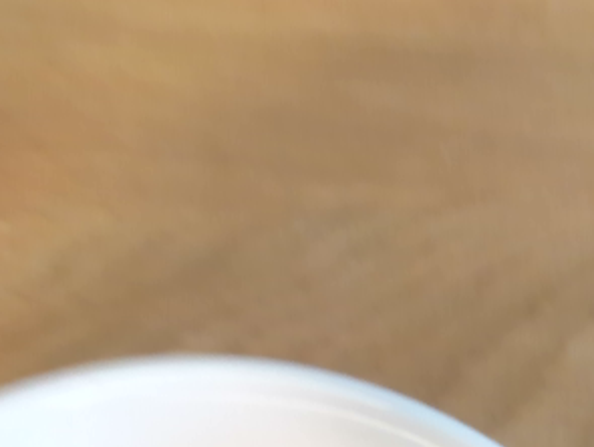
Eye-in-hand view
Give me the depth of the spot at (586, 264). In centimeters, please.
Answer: 23.0 cm
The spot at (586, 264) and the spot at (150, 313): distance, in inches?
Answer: 3.3 in
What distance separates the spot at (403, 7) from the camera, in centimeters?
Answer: 24.8 cm
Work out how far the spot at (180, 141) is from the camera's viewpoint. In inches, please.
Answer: 9.7 in
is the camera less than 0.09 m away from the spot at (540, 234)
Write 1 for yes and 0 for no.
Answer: 0
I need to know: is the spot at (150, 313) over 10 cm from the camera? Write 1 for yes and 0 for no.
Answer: 1
